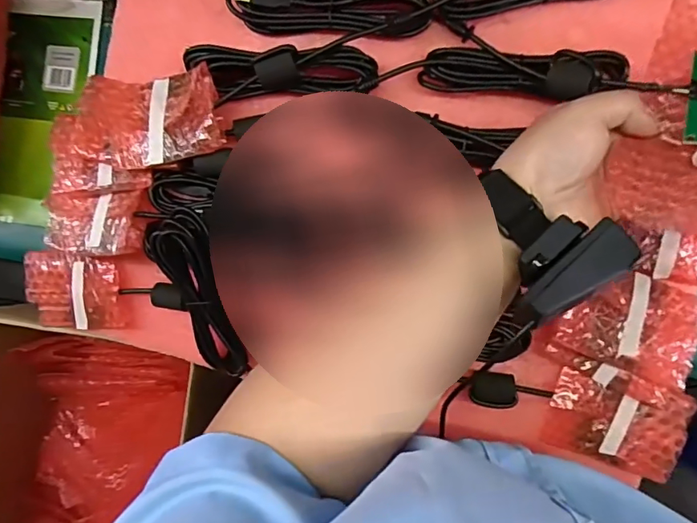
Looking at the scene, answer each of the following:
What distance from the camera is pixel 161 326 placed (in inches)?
18.04

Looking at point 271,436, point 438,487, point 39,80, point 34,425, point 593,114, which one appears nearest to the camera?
point 438,487

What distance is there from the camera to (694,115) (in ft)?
0.987

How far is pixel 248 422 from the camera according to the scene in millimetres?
272

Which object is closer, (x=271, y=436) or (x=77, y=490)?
(x=271, y=436)

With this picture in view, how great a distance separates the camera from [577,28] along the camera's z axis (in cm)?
38.4

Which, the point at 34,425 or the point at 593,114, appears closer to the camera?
the point at 593,114

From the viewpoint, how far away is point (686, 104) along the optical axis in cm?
30.5

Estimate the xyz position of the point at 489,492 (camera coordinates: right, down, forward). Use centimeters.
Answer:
(6.0, 9.9, 21.5)

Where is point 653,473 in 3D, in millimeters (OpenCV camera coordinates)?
(232, 162, 387)

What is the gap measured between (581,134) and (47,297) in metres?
0.446

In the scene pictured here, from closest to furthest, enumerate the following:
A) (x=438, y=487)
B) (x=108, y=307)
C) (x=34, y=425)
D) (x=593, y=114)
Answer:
(x=438, y=487)
(x=593, y=114)
(x=108, y=307)
(x=34, y=425)

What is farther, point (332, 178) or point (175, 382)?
point (175, 382)

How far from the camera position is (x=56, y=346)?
65.3cm

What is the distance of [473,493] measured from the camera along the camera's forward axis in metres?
0.212

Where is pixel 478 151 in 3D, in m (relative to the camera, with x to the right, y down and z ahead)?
(0.097, -0.083, 0.377)

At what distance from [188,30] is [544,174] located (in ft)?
1.027

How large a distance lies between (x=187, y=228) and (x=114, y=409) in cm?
47.5

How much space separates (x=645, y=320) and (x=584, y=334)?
46 mm

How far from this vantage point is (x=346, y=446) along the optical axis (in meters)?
0.264

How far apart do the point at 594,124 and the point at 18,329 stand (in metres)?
0.686

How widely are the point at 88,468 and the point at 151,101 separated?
57.3cm

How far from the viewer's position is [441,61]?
0.379m
